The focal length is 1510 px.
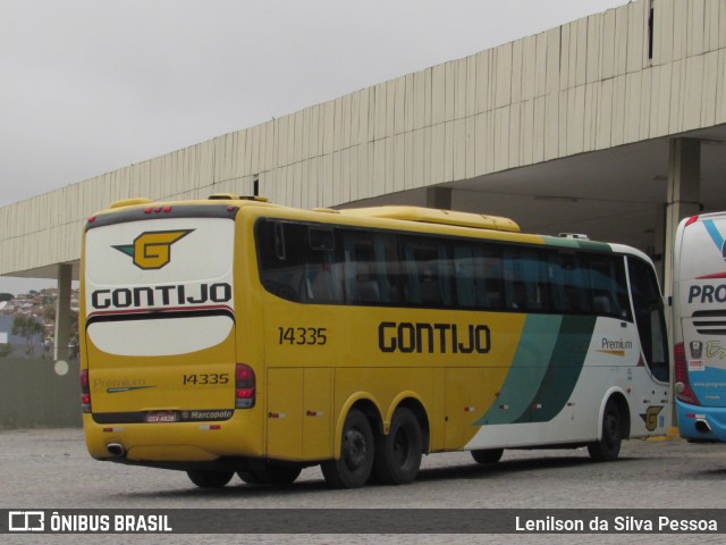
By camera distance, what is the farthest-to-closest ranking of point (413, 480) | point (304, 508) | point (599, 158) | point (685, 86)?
point (599, 158) > point (685, 86) > point (413, 480) > point (304, 508)

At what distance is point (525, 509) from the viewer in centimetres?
1420

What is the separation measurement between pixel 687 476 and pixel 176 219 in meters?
7.15

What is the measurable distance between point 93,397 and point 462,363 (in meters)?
4.97

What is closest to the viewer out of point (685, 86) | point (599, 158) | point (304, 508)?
point (304, 508)

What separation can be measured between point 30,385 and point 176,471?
2006 cm

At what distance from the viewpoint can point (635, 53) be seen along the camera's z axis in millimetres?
26266

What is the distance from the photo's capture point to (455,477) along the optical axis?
1966cm

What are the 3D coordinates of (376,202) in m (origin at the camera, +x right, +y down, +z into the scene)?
(0.31, -1.64, 35.53)

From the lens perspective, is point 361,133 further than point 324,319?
Yes

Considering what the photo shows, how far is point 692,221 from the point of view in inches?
750

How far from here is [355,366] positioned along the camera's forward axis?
690 inches

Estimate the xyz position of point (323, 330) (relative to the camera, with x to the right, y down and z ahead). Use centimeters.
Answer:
(-44, 66, 1702)

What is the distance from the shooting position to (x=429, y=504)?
49.3 ft

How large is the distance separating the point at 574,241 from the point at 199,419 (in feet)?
25.0

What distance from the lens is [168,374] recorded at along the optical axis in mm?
16344

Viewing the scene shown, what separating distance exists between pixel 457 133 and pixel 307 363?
15.1 meters

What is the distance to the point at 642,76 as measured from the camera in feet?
85.7

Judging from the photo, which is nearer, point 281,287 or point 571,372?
point 281,287

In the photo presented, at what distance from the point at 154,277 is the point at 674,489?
20.1 feet

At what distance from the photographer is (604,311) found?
22.2 metres

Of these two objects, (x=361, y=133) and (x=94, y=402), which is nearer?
(x=94, y=402)

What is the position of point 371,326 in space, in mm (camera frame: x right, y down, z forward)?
(100, 633, 17797)
